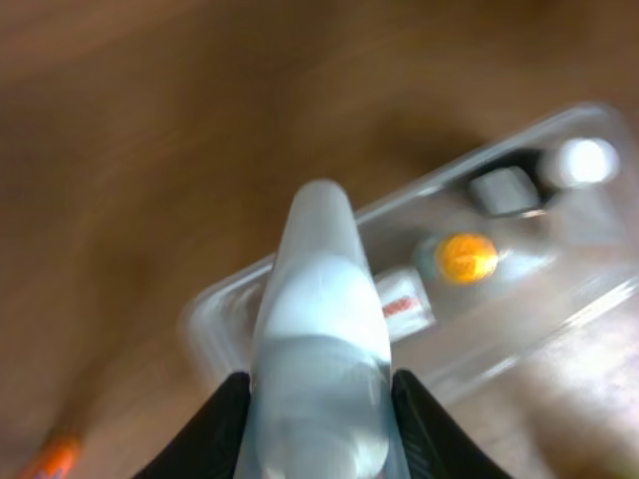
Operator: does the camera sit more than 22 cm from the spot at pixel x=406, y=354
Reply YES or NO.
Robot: YES
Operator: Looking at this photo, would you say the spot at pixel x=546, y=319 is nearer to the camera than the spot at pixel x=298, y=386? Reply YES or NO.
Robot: NO
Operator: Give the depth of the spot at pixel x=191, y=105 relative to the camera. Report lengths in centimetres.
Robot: 36.2 cm
